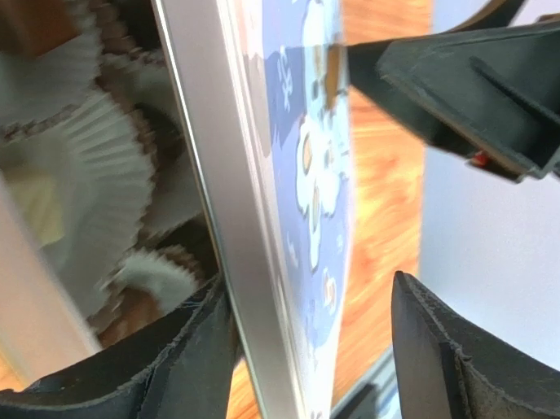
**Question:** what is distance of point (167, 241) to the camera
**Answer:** roughly 8.7 inches

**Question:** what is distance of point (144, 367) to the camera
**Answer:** roughly 3.2 inches

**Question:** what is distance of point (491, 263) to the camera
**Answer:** roughly 25.5 inches

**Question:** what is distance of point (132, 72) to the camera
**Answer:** roughly 7.6 inches

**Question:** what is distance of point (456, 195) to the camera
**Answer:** roughly 25.8 inches

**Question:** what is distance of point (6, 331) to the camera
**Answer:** roughly 7.7 inches

